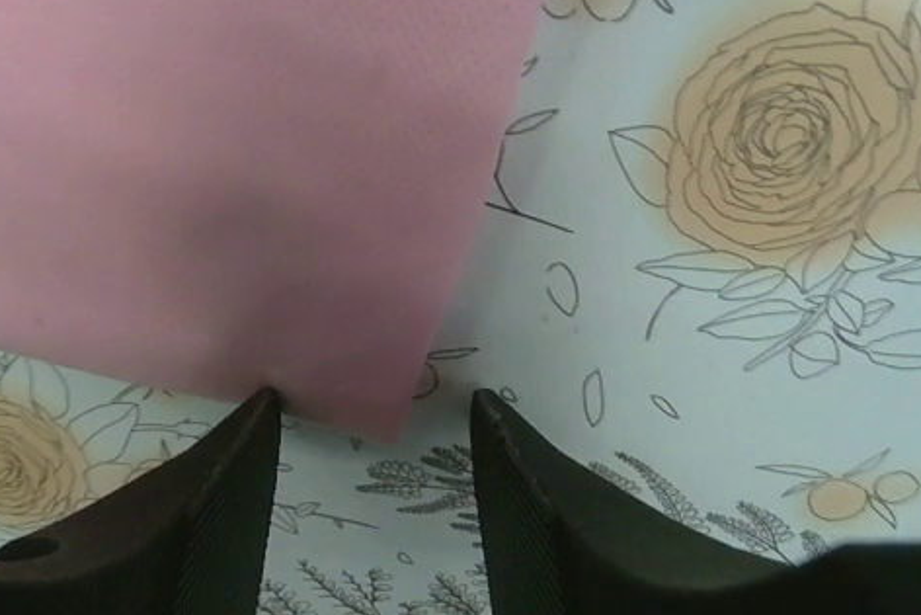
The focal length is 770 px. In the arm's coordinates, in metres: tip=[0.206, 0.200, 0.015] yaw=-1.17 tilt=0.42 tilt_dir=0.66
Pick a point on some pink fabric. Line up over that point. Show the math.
Pink fabric: pixel (143, 108)
Spot straight below the gripper: (375, 403)
Offset right in the picture ≈ -0.036 m
Offset up in the picture ≈ 0.059 m
Picture right, in the arm's axes = (cos(yaw), sin(yaw)) = (cos(-1.17), sin(-1.17)) = (0.390, -0.921)
Picture up, in the arm's axes = (-sin(yaw), cos(yaw)) = (0.921, 0.390)
Move = offset right × picture right + offset up × picture up = -0.036 × (0.390, -0.921) + 0.059 × (0.921, 0.390) = (0.040, 0.056) m
New position = tip + move = (0.206, 0.200) + (0.040, 0.056) = (0.246, 0.256) m
Length of the move = √(0.040² + 0.056²) = 0.069 m
Lined up already (within 0.02 m)? 0.069 ≥ 0.02, so no
